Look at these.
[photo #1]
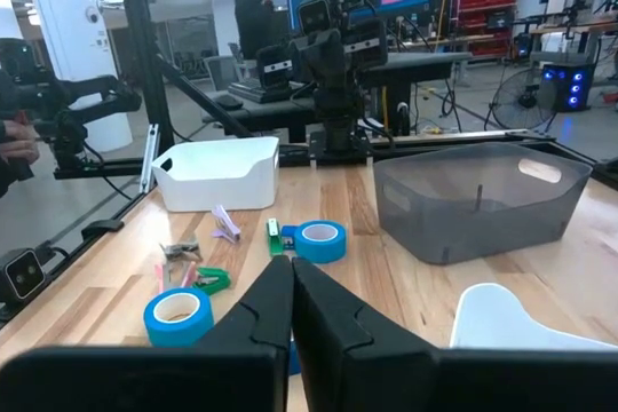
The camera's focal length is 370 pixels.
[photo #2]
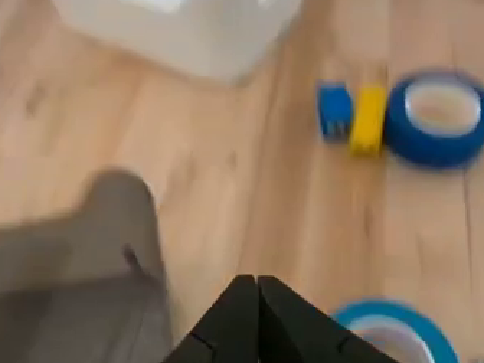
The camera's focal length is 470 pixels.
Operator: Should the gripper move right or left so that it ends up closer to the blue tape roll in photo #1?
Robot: left
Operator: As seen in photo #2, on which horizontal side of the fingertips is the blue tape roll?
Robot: right
